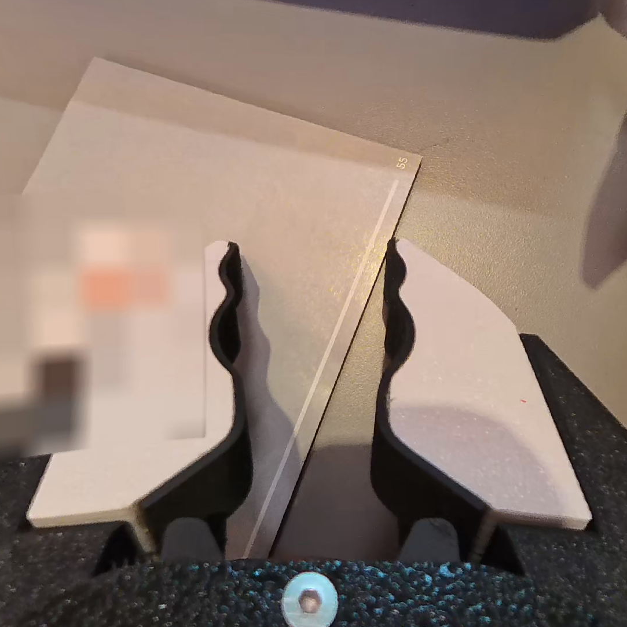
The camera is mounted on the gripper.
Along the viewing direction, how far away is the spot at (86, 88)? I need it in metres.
0.166 metres.
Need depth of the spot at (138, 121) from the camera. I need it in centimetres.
16.2 centimetres.
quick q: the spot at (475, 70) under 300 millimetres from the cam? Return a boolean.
True
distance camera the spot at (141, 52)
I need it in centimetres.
16.9 centimetres.
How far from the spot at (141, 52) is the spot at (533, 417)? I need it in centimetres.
17.8 centimetres.
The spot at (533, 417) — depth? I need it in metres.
0.076 metres.
